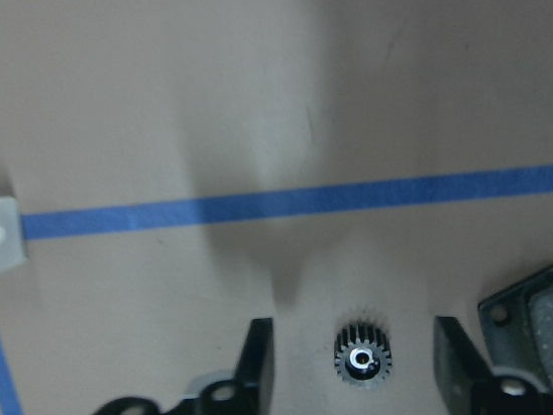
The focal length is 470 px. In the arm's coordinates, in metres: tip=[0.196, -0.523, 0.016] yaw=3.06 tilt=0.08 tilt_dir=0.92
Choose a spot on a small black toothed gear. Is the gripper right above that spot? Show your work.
Small black toothed gear: at (361, 346)
Going straight down, the gripper lands at: (351, 316)
Error right in the picture ~ 0.004 m
Error up in the picture ~ -0.009 m
Picture right, in the arm's axes = (cos(yaw), sin(yaw)) = (cos(3.06), sin(3.06)) = (-0.997, 0.082)
Picture up, in the arm's axes = (-sin(yaw), cos(yaw)) = (-0.082, -0.997)
Move = error right * picture right + error up * picture up = 0.004 * (-0.997, 0.082) + (-0.009) * (-0.082, -0.997) = (-0.003, 0.009) m
New position = tip + move = (0.196, -0.523) + (-0.003, 0.009) = (0.193, -0.514) m
Distance to move = sqrt((-0.003)**2 + 0.009**2) = 0.009 m
Lined up (within 0.02 m)? 0.009 < 0.02, so yes
